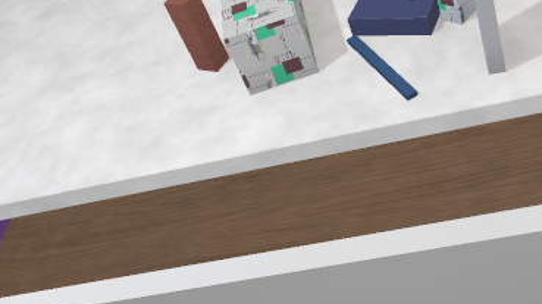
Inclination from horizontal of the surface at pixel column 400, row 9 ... 0°
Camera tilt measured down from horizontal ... 40°
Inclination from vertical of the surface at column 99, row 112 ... 90°
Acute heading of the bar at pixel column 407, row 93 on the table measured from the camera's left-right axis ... 68°
